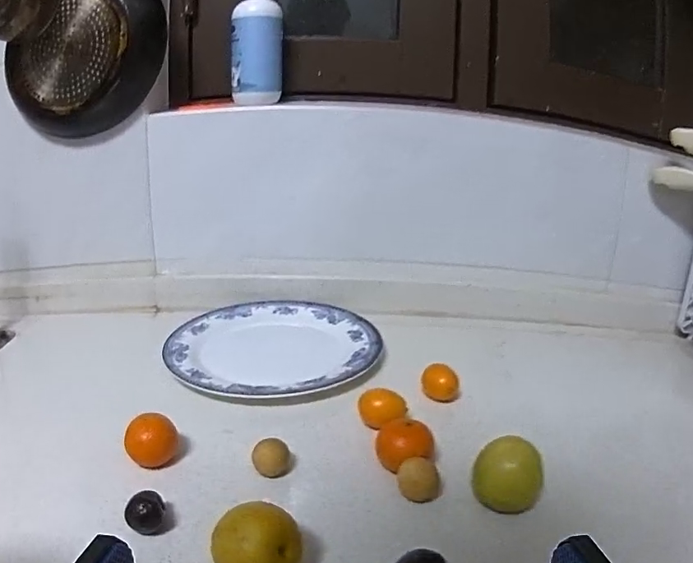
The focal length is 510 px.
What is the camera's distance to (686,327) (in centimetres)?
59.4

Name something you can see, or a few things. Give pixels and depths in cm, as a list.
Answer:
- plate [271, 348]: 51.0 cm

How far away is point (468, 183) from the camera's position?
22.93 inches

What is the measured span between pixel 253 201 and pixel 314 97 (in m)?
0.16

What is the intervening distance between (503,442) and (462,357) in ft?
0.70

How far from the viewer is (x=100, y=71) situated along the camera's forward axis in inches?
19.41

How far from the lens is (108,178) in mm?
577

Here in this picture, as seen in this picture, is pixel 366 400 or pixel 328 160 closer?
pixel 366 400

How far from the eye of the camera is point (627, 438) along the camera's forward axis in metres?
0.38

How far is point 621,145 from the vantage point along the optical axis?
557mm

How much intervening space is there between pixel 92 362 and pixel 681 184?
710mm

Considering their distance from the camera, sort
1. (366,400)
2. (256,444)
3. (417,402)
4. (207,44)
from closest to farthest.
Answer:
(256,444), (366,400), (417,402), (207,44)

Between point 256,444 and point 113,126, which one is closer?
point 256,444

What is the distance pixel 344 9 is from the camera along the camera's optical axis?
23.13 inches

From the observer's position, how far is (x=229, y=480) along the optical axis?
0.32m

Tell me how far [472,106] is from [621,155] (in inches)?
7.78

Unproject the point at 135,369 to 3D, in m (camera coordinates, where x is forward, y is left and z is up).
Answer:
(0.467, 0.210, -0.081)

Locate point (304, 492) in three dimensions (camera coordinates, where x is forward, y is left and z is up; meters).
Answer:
(0.309, 0.028, -0.137)
